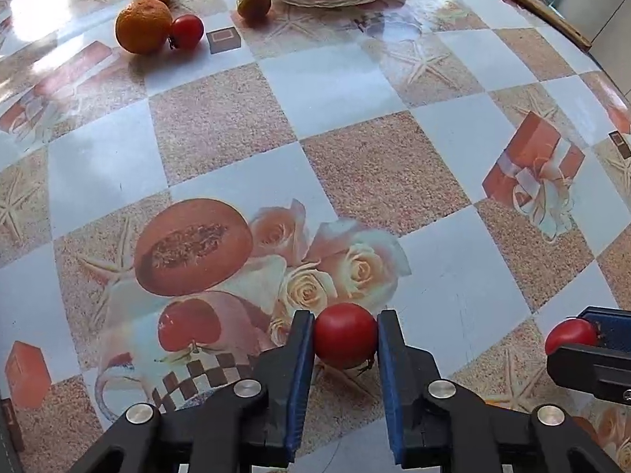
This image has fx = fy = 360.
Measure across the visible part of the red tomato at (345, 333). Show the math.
Physical span: about 2.3 cm
Endpoints: (345, 302), (345, 369)
Span in pixels = 369 - 302 = 67 px
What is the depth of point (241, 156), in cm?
16.1
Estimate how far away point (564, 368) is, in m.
0.11
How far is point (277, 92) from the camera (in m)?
0.18
